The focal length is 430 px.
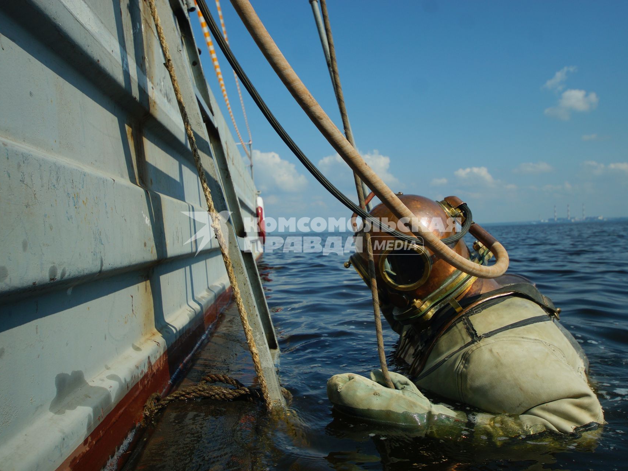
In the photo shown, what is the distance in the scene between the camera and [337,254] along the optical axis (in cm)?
1936

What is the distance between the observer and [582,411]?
6.69 ft

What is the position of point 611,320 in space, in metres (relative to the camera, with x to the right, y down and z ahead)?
(3.61, 1.03, 5.16)

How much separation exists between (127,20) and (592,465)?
325cm

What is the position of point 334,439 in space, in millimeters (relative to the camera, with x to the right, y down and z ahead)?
(105, 1050, 2208)

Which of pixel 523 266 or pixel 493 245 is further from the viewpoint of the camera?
pixel 523 266

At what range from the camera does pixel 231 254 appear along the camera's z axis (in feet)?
8.19

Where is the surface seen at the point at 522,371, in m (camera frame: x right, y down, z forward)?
(1.01, 0.66, 2.07)

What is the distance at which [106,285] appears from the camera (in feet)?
6.45

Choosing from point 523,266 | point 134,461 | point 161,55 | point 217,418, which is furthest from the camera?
point 523,266

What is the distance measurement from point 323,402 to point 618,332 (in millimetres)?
3735

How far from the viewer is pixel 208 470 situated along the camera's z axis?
179 centimetres

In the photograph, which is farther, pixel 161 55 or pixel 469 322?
pixel 161 55

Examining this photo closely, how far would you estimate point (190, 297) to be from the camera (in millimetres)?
3654

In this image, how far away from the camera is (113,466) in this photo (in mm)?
1763

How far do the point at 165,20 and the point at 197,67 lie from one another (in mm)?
326

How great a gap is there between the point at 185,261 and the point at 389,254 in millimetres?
1752

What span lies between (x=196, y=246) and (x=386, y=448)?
7.17 feet

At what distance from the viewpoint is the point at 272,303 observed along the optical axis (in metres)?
6.54

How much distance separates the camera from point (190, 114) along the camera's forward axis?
2.53 meters

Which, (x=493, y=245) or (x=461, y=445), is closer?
(x=461, y=445)

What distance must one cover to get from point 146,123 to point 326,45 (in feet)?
3.97

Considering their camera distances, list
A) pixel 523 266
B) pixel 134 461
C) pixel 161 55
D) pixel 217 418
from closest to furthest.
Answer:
1. pixel 134 461
2. pixel 217 418
3. pixel 161 55
4. pixel 523 266
